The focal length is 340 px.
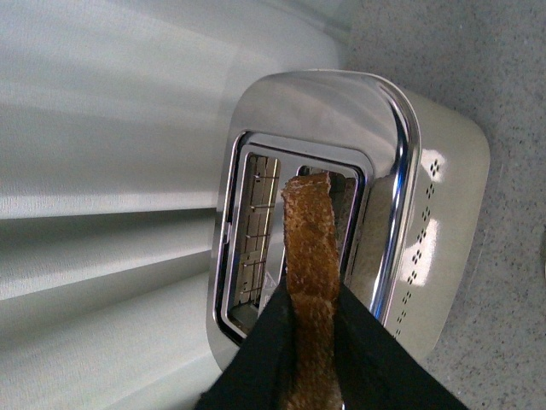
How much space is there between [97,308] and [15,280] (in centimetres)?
8.0

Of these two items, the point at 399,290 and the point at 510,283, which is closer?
the point at 399,290

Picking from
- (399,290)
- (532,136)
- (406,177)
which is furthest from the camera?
(532,136)

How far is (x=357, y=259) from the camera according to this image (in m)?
0.190

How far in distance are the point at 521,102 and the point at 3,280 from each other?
0.423 m

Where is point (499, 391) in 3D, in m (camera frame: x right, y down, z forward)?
(0.207, 0.167, 0.307)

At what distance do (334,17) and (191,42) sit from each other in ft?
0.724

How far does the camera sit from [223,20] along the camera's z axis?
301 millimetres

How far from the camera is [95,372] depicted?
289mm

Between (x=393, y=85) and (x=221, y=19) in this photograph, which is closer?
(x=393, y=85)

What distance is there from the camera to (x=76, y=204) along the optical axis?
0.263m

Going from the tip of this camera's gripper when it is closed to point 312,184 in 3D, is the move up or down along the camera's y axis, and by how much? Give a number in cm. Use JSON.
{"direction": "up", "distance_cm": 3.0}

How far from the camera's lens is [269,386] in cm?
6.0

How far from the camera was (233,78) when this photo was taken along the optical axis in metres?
0.340

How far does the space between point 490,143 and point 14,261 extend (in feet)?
1.304

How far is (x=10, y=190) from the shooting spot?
9.14 inches

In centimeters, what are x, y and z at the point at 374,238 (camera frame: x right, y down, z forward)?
(5.4, 1.6, 18.3)

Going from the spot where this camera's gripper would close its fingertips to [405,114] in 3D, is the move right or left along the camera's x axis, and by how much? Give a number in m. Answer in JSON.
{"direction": "right", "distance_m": 0.060}

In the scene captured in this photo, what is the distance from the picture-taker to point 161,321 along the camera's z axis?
0.330 meters

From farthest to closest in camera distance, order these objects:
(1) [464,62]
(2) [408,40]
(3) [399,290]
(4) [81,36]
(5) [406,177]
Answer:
(2) [408,40]
(1) [464,62]
(4) [81,36]
(3) [399,290]
(5) [406,177]

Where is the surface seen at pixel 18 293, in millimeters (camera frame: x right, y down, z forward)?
(-189, 62, 249)

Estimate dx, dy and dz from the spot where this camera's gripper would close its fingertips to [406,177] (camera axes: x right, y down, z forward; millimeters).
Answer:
(60, -39, 73)

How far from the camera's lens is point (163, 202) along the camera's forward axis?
0.315m

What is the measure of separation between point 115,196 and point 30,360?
14.1cm

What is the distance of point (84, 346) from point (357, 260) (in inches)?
9.56

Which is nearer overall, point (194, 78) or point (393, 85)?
point (393, 85)

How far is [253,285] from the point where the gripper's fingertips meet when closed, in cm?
19.7
